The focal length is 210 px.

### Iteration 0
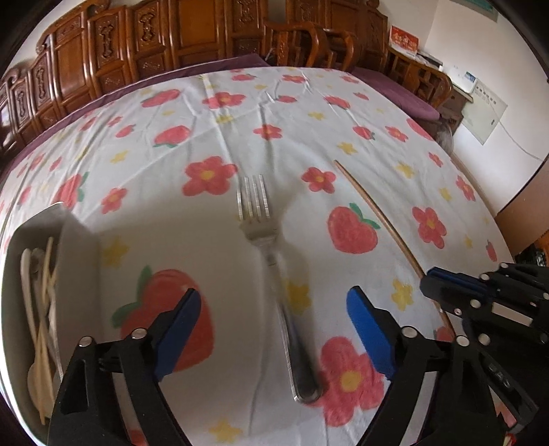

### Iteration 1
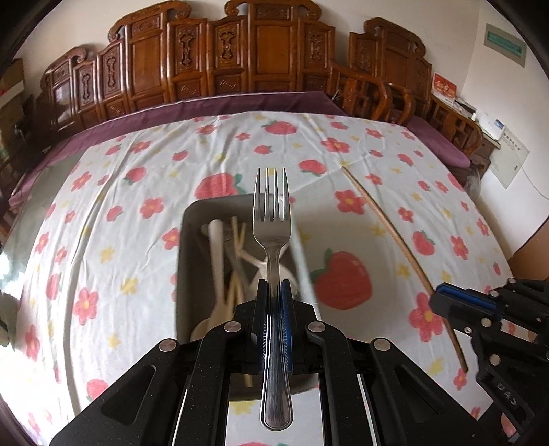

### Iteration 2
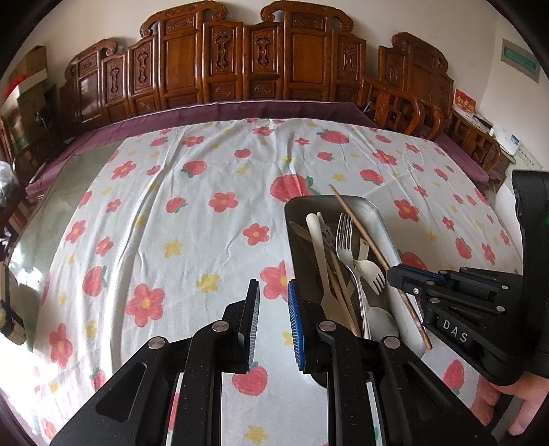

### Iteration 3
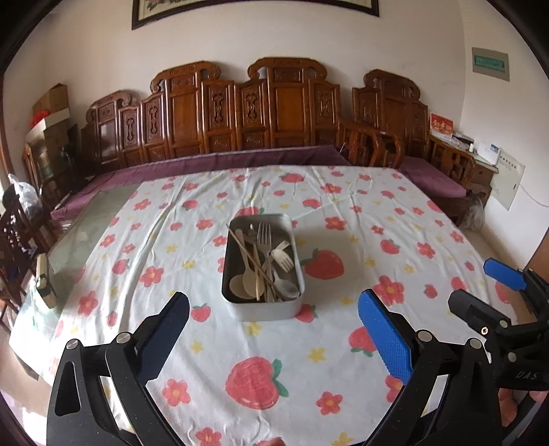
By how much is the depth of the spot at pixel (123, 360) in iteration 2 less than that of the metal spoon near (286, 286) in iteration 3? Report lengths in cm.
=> 19.5
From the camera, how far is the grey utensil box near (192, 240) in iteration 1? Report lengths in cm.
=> 23.2
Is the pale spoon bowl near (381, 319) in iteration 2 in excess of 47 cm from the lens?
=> No.
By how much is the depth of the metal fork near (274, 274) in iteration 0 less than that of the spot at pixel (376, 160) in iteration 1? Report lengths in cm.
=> 26.1
